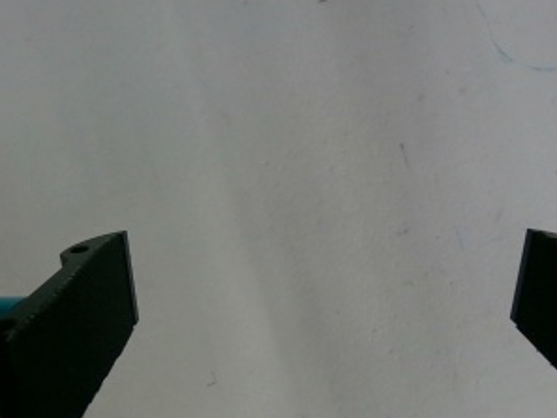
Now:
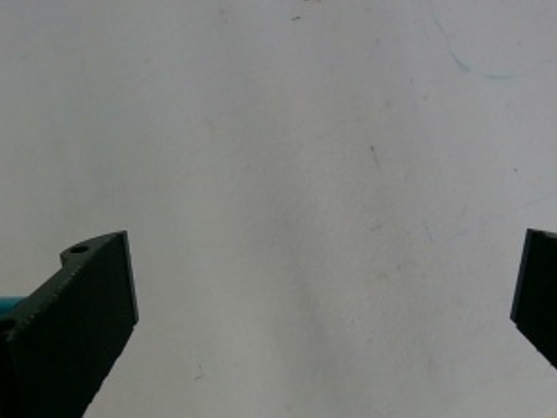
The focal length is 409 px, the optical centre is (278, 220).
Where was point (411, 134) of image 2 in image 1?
[445, 130]
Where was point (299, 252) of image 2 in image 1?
[319, 256]
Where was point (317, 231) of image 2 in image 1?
[340, 234]
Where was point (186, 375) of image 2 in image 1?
[198, 382]
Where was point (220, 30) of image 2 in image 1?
[239, 13]
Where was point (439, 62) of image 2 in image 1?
[479, 52]
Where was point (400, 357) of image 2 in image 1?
[423, 368]
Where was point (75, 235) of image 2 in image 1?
[80, 233]
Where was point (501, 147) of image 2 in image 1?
[543, 146]
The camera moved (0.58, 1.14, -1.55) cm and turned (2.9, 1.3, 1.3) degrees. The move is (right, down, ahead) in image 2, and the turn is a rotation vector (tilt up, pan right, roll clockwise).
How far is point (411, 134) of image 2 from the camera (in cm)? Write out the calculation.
Match in image 1: (445, 130)
Lens distortion: small
Without the rotation = (445, 130) rotated by (-2.9, -1.3, -1.3) degrees = (431, 149)
Disparity in x = 431 - 411 = 20 px
Pixels from centre = 431 - 278 = 153 px
Depth = (focal length · move right - pixels from centre · move ahead) / disparity = (409 · 0.58 - 153 · (-1.55)) / 20 = (237.22 - (-237.15)) / 20 = 474.37 / 20 = 23.7 cm
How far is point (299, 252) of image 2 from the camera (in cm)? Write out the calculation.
Match in image 1: (319, 256)
Lens distortion: small
Without the rotation = (319, 256) rotated by (-2.9, -1.3, -1.3) degrees = (311, 276)
Disparity in y = 276 - 252 = 24 px
Pixels from centre = 276 - 220 = 56 px
Depth = (focal length · move down - pixels from centre · move ahead) / disparity = (409 · 1.14 - 56 · (-1.55)) / 24 = (466.26 - (-86.8)) / 24 = 553.06 / 24 = 23.0 cm
